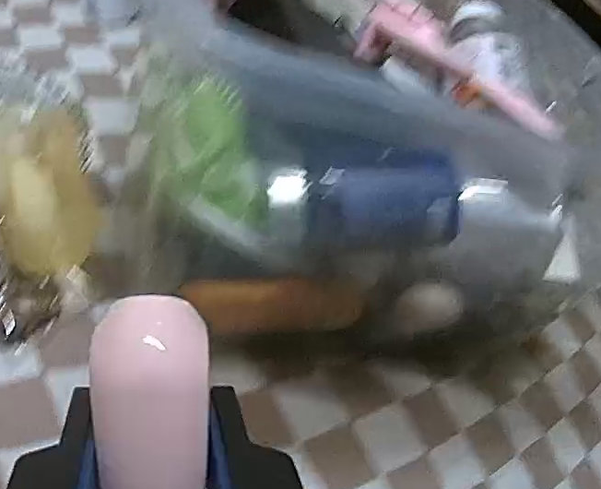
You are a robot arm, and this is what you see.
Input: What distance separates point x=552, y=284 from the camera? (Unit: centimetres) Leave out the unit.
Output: 33.2
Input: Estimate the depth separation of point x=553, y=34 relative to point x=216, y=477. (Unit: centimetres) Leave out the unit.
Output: 33.9
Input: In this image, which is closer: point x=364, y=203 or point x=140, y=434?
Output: point x=140, y=434
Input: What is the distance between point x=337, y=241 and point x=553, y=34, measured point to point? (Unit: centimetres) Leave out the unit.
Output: 31.9
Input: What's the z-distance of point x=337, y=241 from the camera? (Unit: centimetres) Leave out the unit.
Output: 26.4
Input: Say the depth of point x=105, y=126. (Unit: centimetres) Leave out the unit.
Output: 38.8
